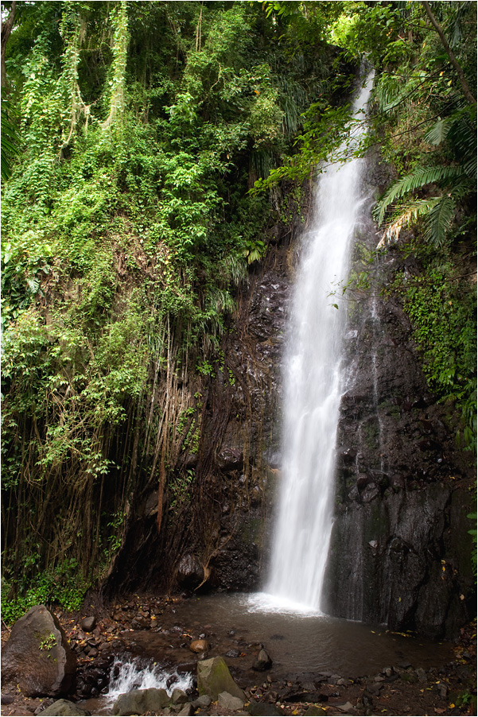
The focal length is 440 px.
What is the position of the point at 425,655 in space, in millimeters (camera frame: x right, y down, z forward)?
(2182, 3483, 5164)

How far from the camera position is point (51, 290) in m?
6.75

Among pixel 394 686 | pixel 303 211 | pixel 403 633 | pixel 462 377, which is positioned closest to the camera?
pixel 394 686

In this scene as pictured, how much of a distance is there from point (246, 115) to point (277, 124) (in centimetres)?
75

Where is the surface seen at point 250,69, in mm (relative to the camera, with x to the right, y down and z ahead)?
(253, -6564, 10000)

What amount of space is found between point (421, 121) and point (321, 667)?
8.90m

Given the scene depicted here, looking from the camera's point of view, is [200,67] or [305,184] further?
[305,184]

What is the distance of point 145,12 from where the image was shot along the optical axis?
29.0ft

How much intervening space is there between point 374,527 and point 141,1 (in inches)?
420

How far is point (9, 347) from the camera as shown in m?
5.97

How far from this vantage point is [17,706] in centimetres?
463

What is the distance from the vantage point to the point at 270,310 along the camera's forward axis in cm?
938

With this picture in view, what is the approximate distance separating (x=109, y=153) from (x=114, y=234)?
1541mm

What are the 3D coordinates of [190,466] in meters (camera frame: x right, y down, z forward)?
(-0.87, 1.93, 7.89)

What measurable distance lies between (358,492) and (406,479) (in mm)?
749

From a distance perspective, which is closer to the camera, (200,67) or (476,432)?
(476,432)

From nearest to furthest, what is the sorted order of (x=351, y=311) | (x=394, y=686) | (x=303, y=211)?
(x=394, y=686), (x=351, y=311), (x=303, y=211)

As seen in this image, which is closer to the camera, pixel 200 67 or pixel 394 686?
pixel 394 686

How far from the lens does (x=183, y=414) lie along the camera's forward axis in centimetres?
801

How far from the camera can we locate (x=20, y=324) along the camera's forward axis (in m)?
6.08

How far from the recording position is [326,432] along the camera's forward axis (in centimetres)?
766

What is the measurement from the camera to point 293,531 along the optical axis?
7.26 m

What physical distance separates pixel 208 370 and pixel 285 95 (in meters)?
6.95
